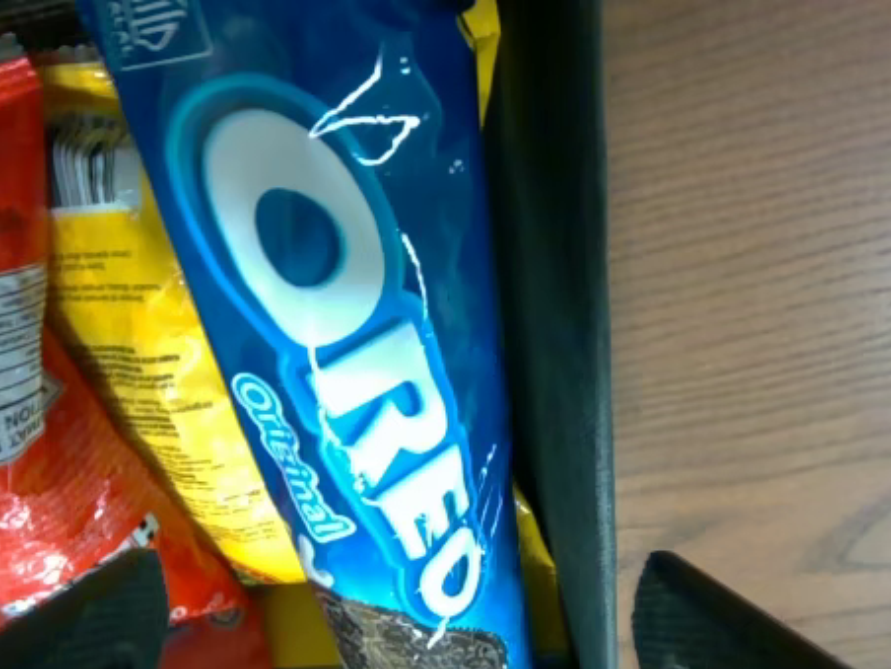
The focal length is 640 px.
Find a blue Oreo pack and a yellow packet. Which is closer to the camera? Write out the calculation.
Blue Oreo pack: pixel (300, 99), depth ≈ 7.0 cm
Yellow packet: pixel (121, 304), depth ≈ 12.1 cm
Compare the depths: 7.0 < 12.1
Answer: blue Oreo pack
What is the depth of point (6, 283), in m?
0.11
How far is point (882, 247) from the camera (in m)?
0.17
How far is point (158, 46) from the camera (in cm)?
6.8
